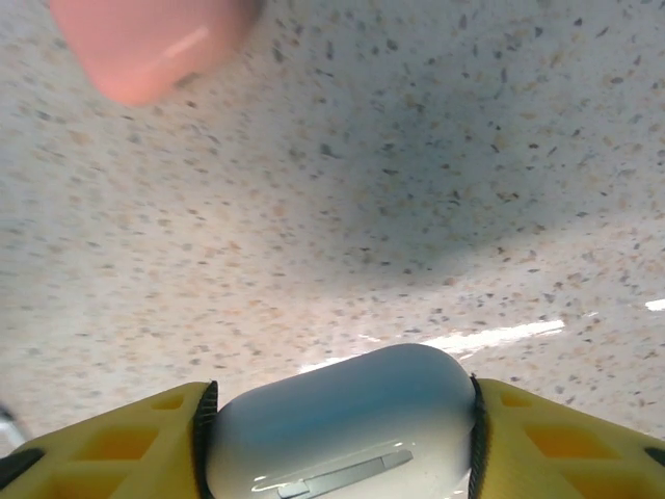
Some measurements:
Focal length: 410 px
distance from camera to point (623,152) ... 10.6 centimeters
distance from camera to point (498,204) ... 12.0 centimeters
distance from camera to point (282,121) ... 12.8 centimeters
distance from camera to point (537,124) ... 10.9 centimeters
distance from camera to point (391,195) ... 12.8 centimeters
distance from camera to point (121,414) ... 7.4 centimeters
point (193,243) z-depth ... 15.5 centimeters
